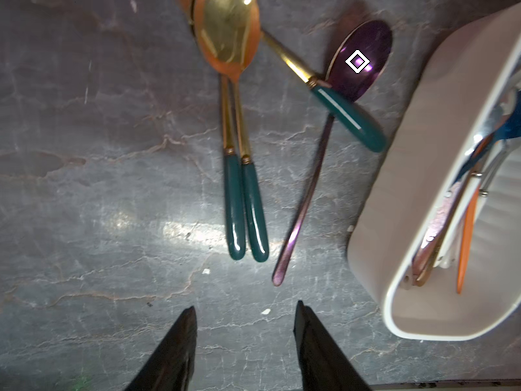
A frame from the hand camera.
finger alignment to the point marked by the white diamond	Right by 2.9 inches; up by 3.8 inches
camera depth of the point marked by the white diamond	5.8 inches
